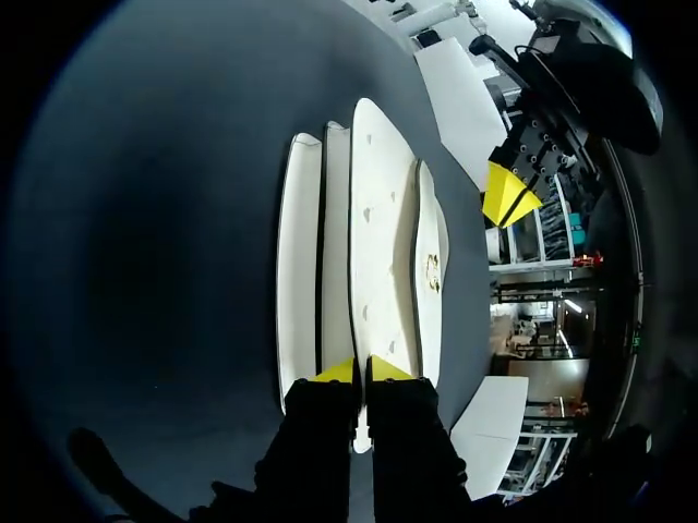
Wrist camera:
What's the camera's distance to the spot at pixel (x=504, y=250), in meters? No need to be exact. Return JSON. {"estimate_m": 2.20}
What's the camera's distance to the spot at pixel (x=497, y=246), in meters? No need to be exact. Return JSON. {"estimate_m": 2.12}
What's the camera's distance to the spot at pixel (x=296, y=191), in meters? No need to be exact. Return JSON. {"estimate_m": 0.14}
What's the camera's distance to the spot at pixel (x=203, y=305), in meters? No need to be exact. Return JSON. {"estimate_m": 0.10}
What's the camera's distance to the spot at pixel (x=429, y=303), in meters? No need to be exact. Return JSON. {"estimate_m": 0.16}
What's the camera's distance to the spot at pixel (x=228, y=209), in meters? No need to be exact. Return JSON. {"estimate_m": 0.11}
